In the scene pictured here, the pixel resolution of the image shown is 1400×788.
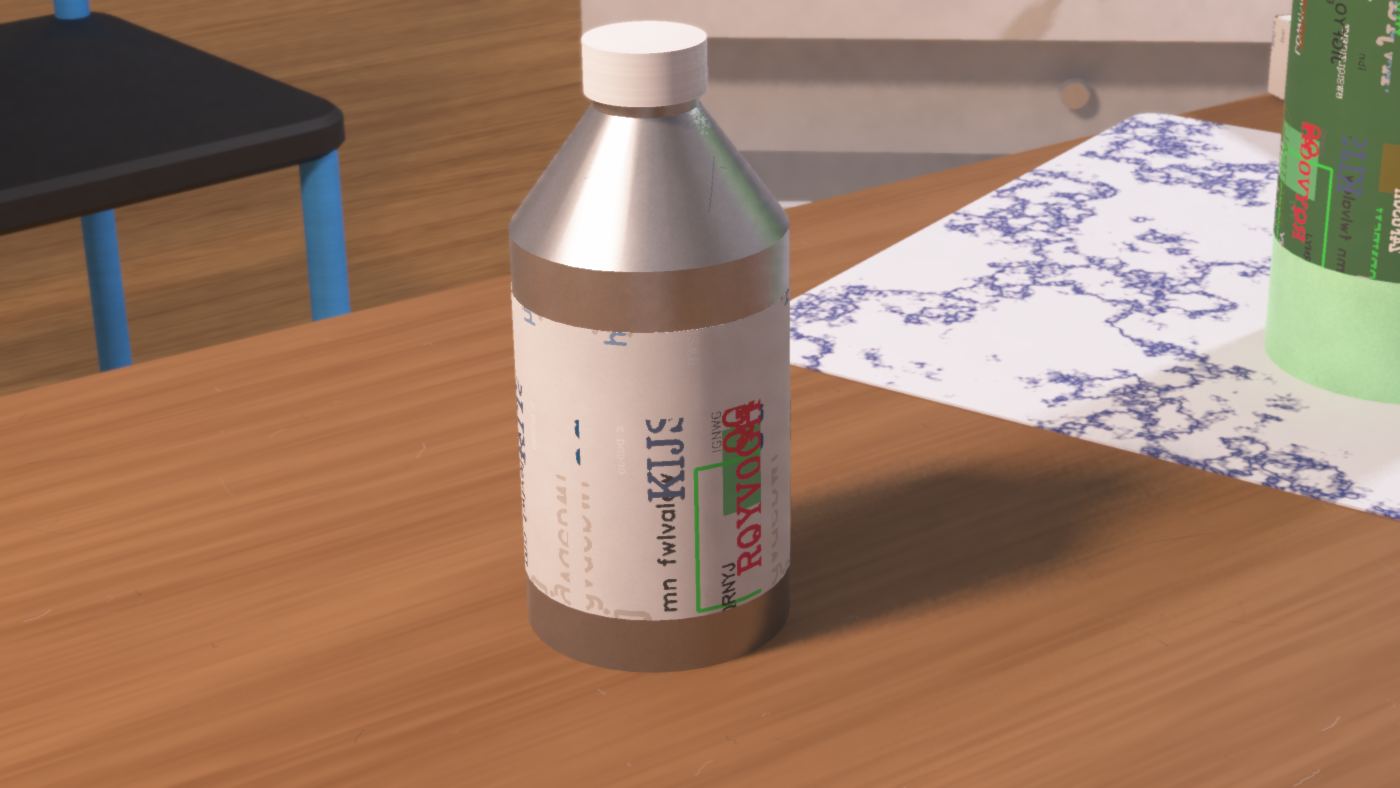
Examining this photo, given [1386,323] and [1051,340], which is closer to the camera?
[1386,323]

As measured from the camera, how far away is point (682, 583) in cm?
58.9

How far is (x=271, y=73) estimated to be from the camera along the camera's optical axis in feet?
11.425

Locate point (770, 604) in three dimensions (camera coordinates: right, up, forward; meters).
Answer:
(0.018, -0.054, 0.608)

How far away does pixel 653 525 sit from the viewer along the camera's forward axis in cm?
58.1

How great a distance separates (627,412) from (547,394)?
0.88 inches

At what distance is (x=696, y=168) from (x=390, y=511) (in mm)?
174

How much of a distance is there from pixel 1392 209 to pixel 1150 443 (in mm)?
102

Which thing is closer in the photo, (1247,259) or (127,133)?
(1247,259)

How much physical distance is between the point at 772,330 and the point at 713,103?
1598mm

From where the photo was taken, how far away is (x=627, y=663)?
59.8 centimetres

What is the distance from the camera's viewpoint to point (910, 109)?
2142 mm

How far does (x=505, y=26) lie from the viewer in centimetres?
371.1

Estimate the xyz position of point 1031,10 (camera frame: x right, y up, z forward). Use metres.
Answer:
(0.276, 0.320, 1.980)

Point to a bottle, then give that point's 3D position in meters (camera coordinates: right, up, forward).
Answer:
[652, 372], at (-0.011, 0.005, 0.565)

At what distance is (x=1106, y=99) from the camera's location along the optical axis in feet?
6.961

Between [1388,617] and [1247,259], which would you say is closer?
[1388,617]

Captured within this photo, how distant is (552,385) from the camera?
22.71 inches
